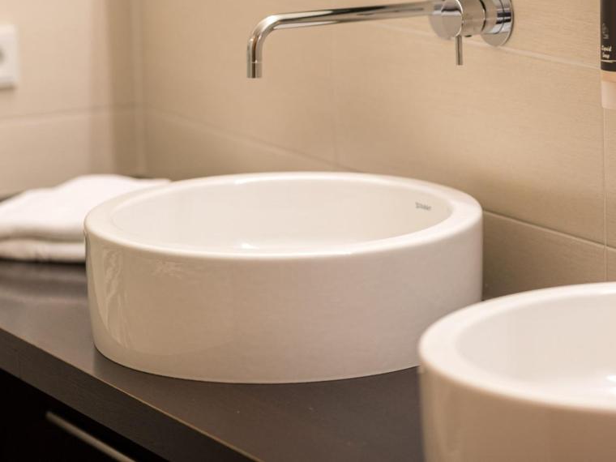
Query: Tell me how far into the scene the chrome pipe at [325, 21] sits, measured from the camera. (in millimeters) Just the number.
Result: 2073
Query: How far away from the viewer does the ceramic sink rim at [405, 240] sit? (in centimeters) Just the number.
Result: 197.7
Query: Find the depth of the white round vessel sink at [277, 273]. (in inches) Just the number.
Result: 76.5
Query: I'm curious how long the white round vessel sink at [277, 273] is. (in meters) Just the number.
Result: 0.399
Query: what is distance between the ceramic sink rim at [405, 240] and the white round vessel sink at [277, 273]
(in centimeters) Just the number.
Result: 13.6
